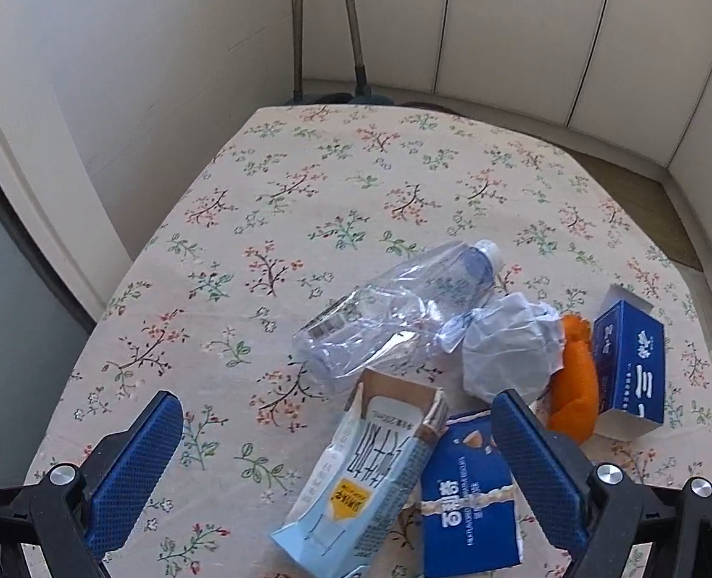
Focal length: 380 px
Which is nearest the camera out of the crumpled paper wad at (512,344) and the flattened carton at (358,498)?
the flattened carton
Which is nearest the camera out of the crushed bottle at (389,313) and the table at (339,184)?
the crushed bottle
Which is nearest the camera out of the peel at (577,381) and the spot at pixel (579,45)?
the peel at (577,381)
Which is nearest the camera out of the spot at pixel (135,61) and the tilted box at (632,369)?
the tilted box at (632,369)
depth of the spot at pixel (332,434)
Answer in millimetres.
about 243 mm
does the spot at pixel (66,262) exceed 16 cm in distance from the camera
yes
